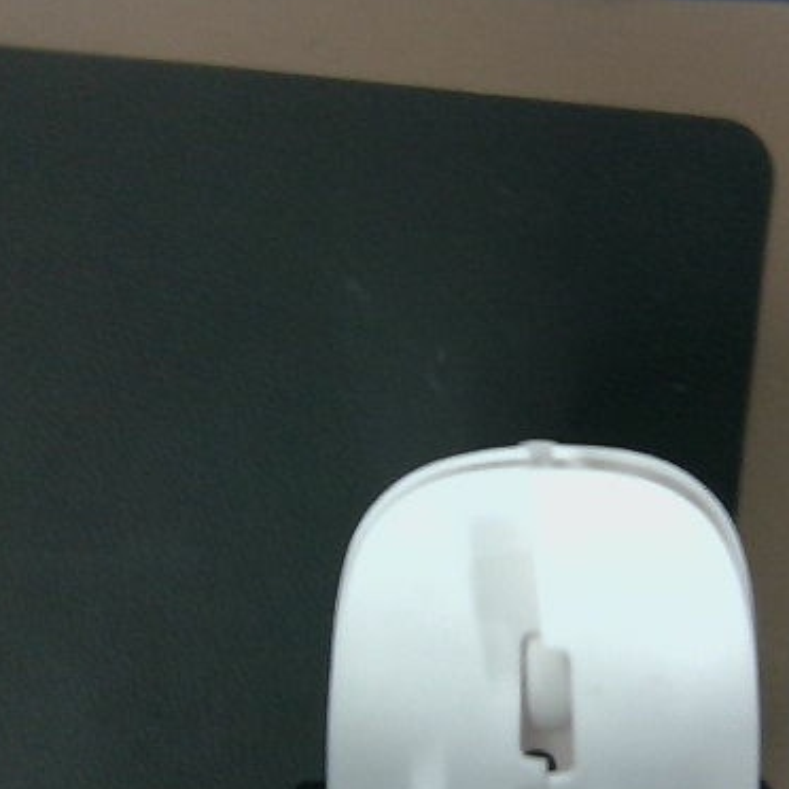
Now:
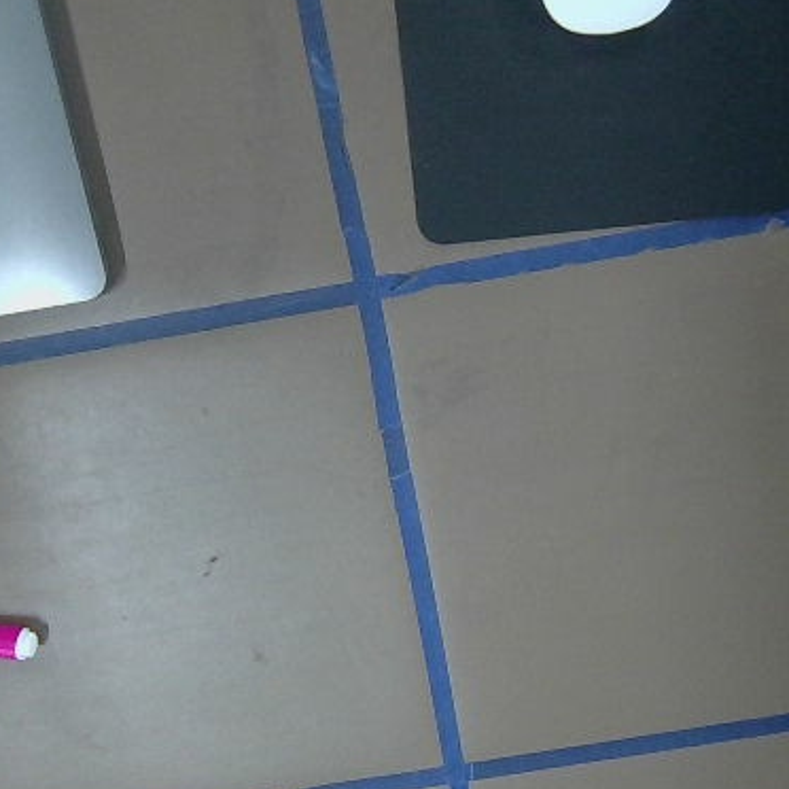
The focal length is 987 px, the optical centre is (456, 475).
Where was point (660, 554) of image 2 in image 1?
out of view
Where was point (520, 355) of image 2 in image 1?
out of view
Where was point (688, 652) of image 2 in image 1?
out of view
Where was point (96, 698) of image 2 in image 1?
out of view
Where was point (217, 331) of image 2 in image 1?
out of view
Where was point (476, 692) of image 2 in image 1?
out of view
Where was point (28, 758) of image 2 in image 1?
out of view
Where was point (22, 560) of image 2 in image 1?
out of view
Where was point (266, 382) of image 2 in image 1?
out of view
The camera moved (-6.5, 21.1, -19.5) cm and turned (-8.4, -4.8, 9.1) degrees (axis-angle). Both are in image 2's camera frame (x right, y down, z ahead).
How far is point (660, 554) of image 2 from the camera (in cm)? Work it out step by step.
Same point in image 1: out of view, so can't triangulate
Estimated depth ≈ 46.5 cm
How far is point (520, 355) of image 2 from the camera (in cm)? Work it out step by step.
Same point in image 1: out of view, so can't triangulate
Estimated depth ≈ 44.1 cm
